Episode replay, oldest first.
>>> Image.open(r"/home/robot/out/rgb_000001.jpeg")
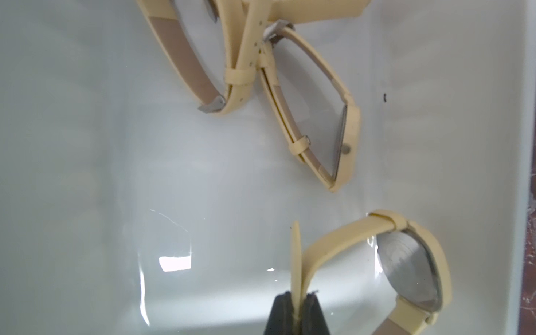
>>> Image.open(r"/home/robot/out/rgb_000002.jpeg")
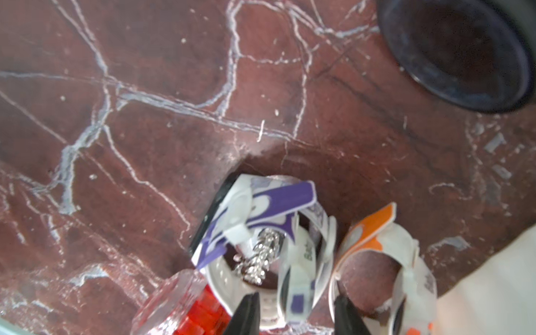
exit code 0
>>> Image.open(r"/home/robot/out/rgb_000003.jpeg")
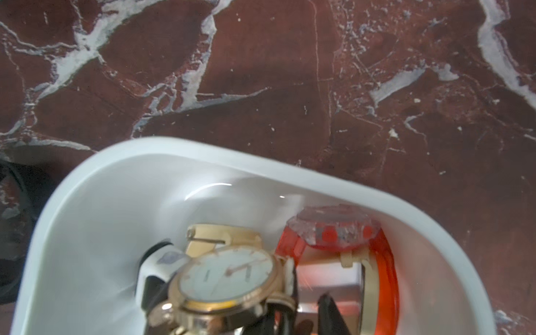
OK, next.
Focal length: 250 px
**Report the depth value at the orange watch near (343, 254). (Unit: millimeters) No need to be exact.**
109

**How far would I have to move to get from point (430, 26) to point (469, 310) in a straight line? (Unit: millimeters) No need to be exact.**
136

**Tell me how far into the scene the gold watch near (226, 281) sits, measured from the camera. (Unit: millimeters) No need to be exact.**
87

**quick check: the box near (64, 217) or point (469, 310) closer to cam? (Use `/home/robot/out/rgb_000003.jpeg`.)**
point (469, 310)

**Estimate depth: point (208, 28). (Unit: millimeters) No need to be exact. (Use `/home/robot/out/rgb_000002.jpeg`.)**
95

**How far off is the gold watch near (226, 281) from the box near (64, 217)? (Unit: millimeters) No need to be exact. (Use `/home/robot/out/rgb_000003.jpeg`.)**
71

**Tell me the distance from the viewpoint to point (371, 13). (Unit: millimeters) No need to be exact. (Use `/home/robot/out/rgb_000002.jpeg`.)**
80

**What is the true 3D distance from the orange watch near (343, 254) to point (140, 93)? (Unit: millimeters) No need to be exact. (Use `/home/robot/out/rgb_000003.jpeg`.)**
151

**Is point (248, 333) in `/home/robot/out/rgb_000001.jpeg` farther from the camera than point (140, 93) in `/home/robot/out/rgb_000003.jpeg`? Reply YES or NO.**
NO

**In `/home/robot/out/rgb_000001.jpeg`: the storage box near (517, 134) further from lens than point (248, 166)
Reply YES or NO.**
NO

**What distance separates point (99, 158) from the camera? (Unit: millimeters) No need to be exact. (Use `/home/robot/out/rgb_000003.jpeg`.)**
96

